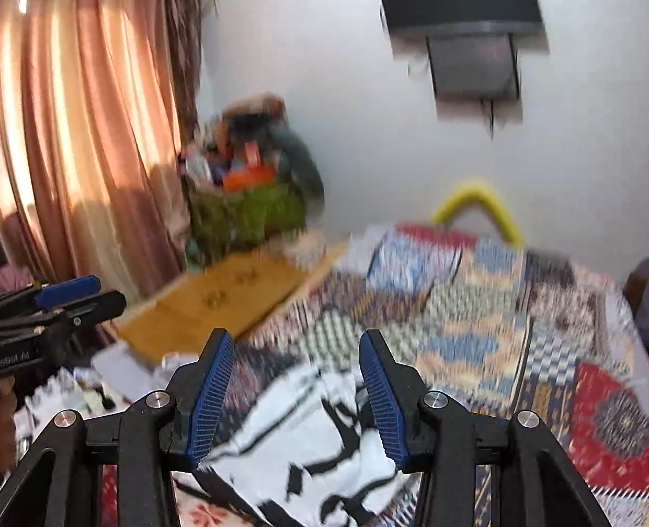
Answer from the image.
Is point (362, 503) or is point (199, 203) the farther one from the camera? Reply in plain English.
Farther: point (199, 203)

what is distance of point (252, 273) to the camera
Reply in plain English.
Looks like 99cm.

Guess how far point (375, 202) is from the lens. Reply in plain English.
I'd say 174cm.

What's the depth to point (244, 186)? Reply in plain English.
The camera is 159cm from point (244, 186).

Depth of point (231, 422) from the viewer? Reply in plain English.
Estimated at 42cm.

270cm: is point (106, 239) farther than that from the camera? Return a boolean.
False

